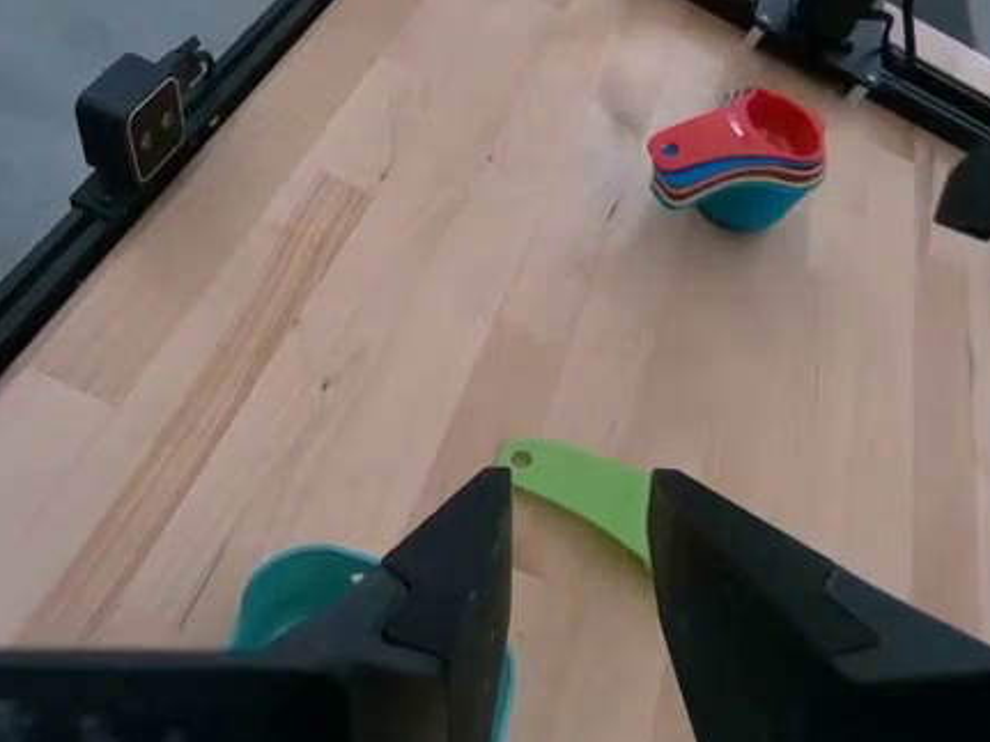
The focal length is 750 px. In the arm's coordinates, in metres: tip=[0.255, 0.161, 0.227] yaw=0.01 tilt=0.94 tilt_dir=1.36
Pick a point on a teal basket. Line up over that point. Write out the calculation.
Teal basket: pixel (308, 577)
Spot straight below the gripper: (356, 708)
Error right in the picture ~ -0.029 m
Error up in the picture ~ 0.040 m
Picture right, in the arm's axes = (cos(yaw), sin(yaw)) = (cos(0.01), sin(0.01)) = (1.000, 0.010)
Picture up, in the arm's axes = (-sin(yaw), cos(yaw)) = (-0.010, 1.000)
Move = error right * picture right + error up * picture up = -0.029 * (1.000, 0.010) + 0.040 * (-0.010, 1.000) = (-0.029, 0.040) m
Goal = tip + move = (0.255, 0.161) + (-0.029, 0.040) = (0.226, 0.201) m
Length of the move = sqrt((-0.029)**2 + 0.040**2) = 0.049 m
Lined up before the move (within 0.02 m)? 0.049 >= 0.02, so no
